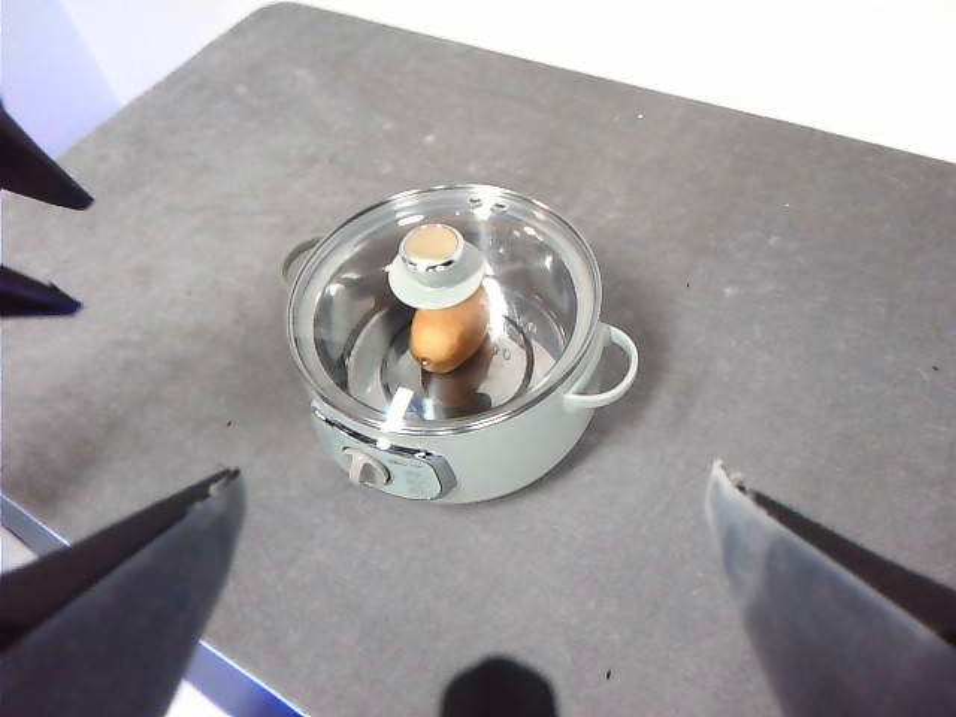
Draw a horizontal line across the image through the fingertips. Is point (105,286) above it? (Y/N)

Y

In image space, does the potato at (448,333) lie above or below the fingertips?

above

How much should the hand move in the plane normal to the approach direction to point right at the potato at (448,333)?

left 3.2 cm and down 10.3 cm

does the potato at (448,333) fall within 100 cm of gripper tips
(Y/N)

Y

